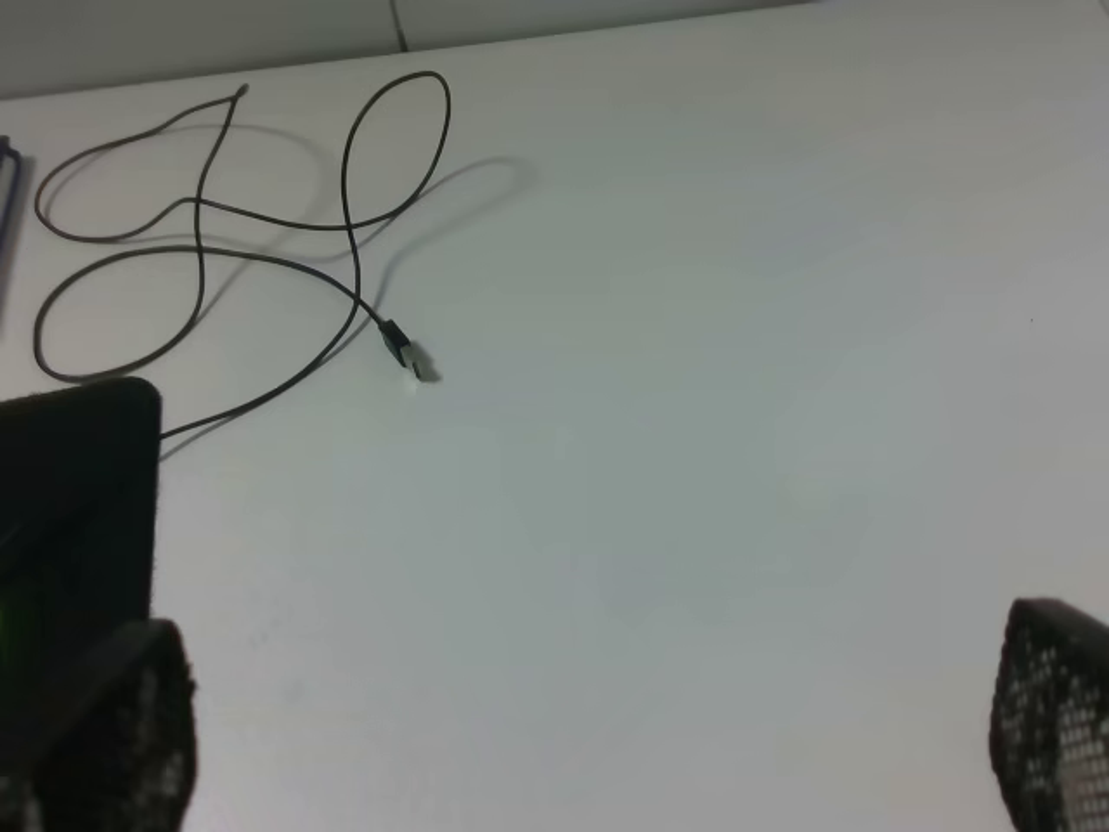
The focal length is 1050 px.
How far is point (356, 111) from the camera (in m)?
0.620
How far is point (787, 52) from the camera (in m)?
0.624
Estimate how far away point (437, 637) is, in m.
0.405
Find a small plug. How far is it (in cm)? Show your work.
Position in the image: (394, 337)
Edge pixels: (385, 323), (422, 379)
Span in pixels = √((422 - 385)² + (379 - 323)²) = 67 px
Physical span ≈ 3.1 cm
Depth = focal length × physical span / span in pixels = 1050 × 3.1 / 67 = 48.6 cm
